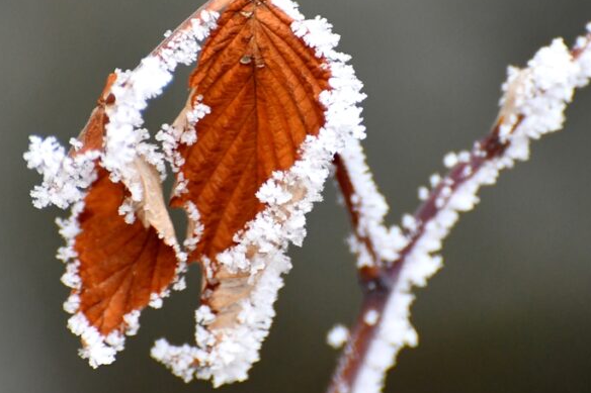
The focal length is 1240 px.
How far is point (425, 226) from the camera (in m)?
0.166
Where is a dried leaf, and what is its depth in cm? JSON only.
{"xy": [246, 117], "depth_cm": 15.1}
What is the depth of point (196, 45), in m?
0.149
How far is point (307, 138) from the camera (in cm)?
15.0
